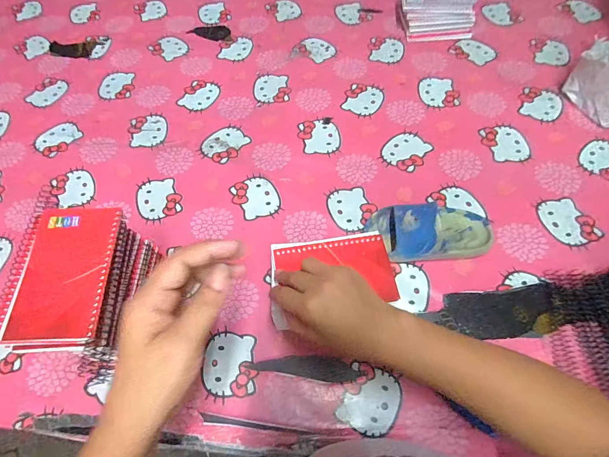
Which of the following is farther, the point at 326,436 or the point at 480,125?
the point at 480,125

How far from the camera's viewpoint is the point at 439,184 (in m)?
0.581

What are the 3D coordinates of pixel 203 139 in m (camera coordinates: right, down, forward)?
(-0.188, -0.163, 0.621)

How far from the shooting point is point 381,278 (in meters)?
0.397

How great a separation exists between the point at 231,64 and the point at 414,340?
65.2cm

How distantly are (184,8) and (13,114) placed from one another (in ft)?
1.476

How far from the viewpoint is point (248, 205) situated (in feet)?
1.835

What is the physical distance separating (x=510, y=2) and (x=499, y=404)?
871 millimetres

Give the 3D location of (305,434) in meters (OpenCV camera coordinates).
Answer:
(0.000, 0.244, 0.412)

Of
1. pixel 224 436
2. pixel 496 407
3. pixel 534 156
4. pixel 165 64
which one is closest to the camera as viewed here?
pixel 496 407

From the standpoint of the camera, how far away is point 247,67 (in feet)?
2.347

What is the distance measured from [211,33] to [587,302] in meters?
0.840

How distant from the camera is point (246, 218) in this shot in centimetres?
54.8

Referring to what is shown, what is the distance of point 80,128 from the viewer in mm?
632

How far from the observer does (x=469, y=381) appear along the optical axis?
303mm

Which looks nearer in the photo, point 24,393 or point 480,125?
point 24,393

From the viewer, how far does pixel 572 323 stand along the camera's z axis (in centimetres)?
48.0

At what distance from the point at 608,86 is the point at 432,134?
27.4 centimetres

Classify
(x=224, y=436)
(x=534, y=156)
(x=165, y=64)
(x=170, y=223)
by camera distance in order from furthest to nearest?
1. (x=165, y=64)
2. (x=534, y=156)
3. (x=170, y=223)
4. (x=224, y=436)

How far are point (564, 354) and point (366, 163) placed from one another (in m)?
0.375

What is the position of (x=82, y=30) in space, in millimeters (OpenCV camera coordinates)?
(-522, -466, 773)

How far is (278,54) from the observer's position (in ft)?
2.399

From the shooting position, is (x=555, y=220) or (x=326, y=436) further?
(x=555, y=220)
